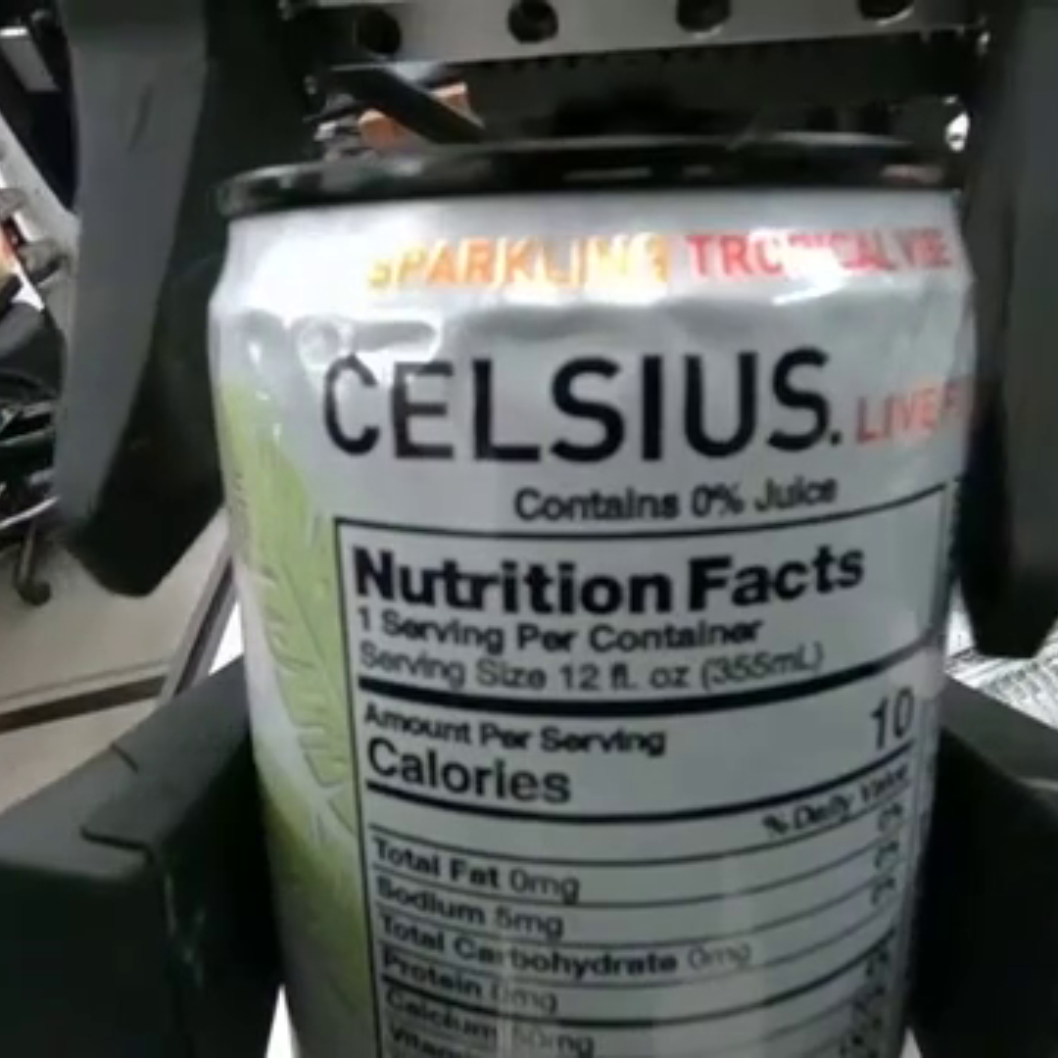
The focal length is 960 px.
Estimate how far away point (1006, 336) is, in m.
0.08
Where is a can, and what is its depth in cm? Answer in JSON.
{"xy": [592, 357], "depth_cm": 5.4}
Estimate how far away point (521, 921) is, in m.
0.06
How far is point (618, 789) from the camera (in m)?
0.06
